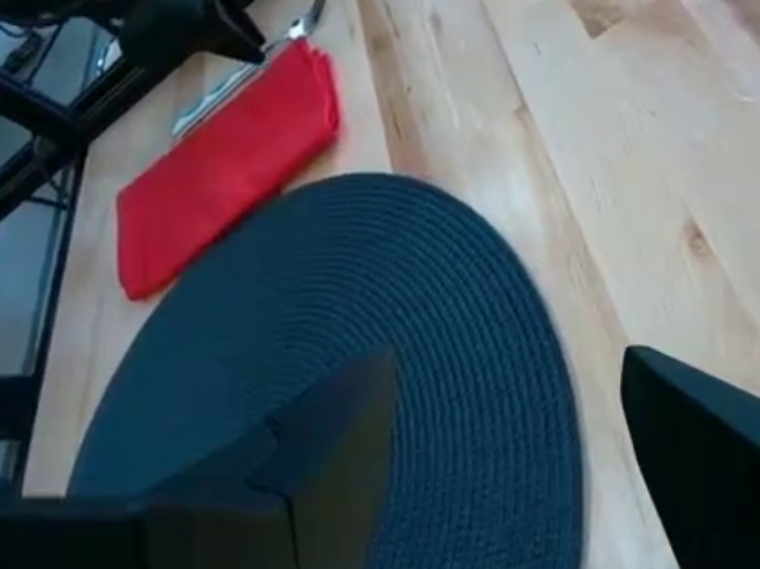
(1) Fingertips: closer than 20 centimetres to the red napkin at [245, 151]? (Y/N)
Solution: N.
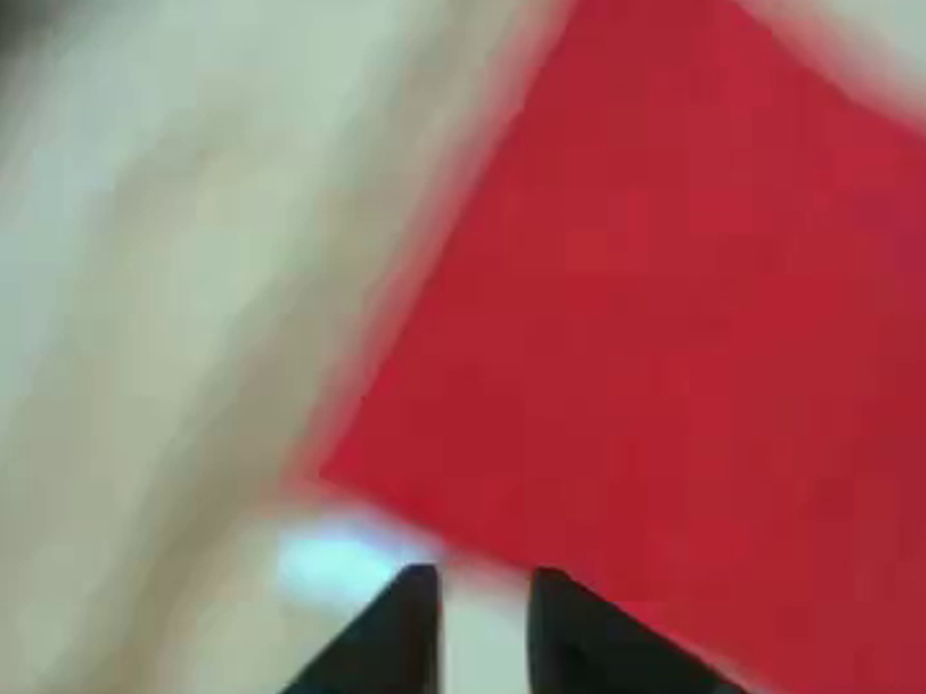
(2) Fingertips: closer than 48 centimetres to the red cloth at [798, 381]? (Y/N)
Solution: Y.
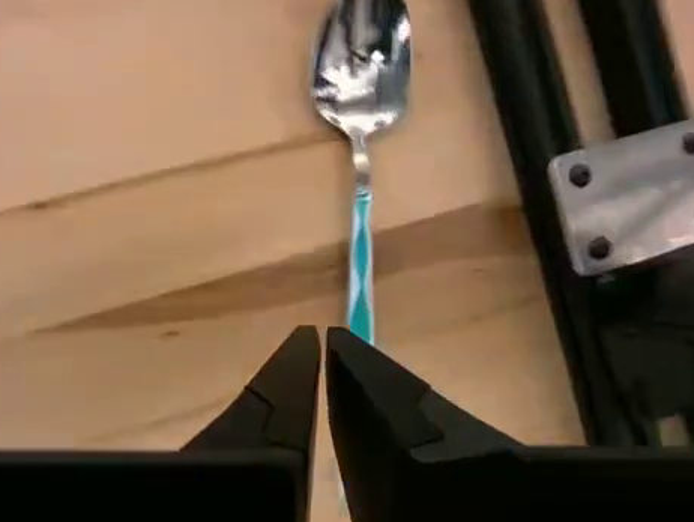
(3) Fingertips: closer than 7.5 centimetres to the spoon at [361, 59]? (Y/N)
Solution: N.
